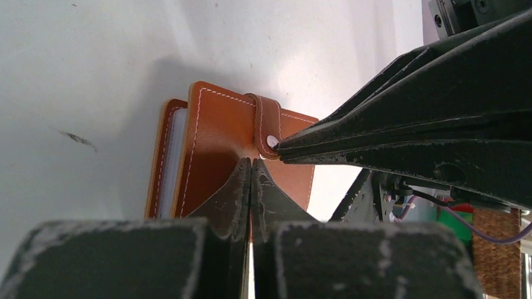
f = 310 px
For the wallet seen at <222, 127>, what's the left/right correction for the gripper?
1.3 cm to the left
How far does the hand have to reach forward to get level with the wallet seen at <222, 127>?
0.5 cm
